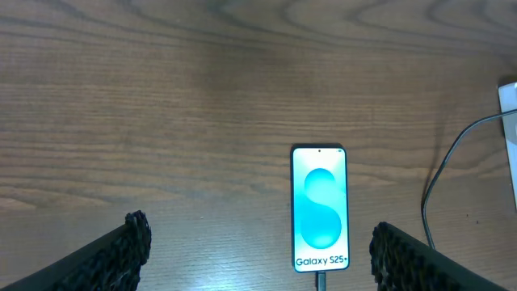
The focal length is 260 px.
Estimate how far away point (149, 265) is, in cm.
30.3
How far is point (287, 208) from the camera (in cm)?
33.8
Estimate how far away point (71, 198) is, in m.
0.295
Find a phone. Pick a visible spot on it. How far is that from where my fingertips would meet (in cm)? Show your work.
Where the fingertips would meet: at (257, 238), depth ≈ 9.5 cm
Phone: at (318, 158), depth ≈ 34.3 cm
Forward = object depth − fingertip depth = 34.3 − 9.5 = 24.8 cm
Right of the fingertips ≈ 7.7 cm
Down from the fingertips ≈ -1.7 cm
Straight-line distance = √(forward² + right² + down²) = √(24.8² + 7.7² + (-1.7)²) = 26.0 cm
